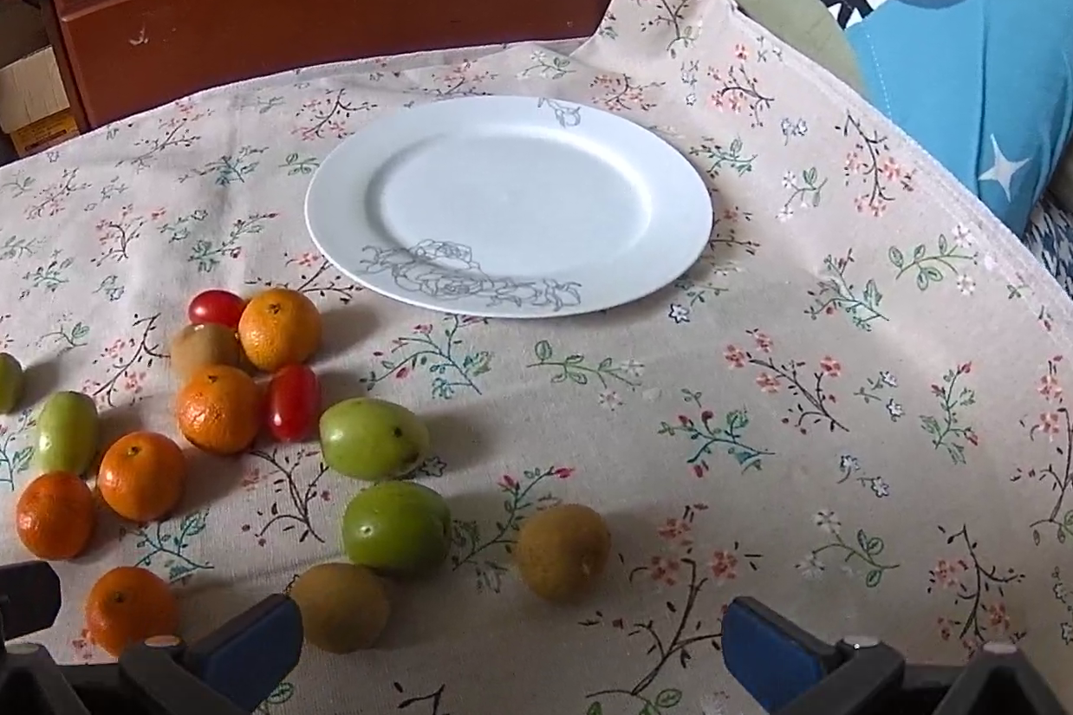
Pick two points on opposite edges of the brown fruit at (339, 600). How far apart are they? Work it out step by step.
Physical size: about 2.6 cm
Edges: (326, 563), (358, 649)
Size in pixels = sqrt((358 - 326)^2 + (649 - 563)^2) = 92 px
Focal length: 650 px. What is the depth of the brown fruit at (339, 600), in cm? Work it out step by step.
Depth = focal length * physical size / size in pixels = 650 * 2.6 / 92 = 18.4 cm
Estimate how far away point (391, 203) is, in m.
0.31
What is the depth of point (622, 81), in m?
0.40
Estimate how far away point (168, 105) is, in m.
0.38
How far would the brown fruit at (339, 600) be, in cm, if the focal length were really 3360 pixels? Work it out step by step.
Depth = focal length * physical size / size in pixels = 3360 * 2.6 / 92 = 95.0 cm
